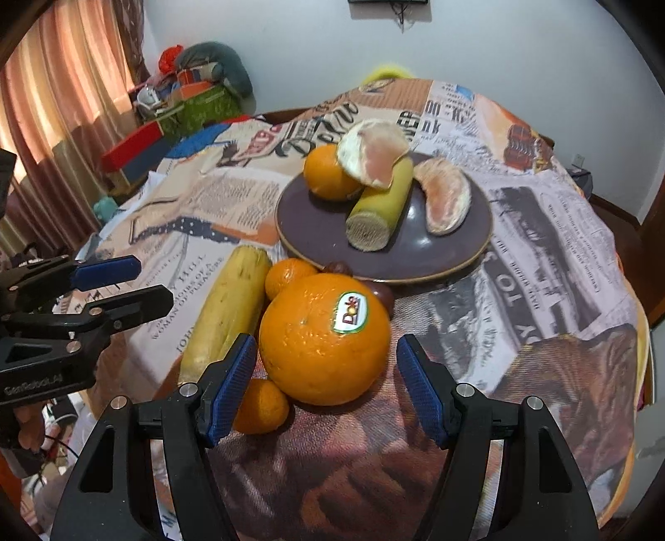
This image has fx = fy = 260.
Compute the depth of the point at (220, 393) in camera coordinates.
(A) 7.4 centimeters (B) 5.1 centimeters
(A) 7.4 centimeters
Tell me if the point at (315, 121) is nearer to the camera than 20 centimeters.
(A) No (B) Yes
(A) No
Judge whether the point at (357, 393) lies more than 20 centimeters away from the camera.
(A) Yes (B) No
(B) No
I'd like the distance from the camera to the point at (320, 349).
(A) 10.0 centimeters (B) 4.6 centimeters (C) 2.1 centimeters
(A) 10.0 centimeters
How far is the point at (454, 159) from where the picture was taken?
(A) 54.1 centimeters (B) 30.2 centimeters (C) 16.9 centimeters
(B) 30.2 centimeters
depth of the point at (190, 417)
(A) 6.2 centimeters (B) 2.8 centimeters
(A) 6.2 centimeters
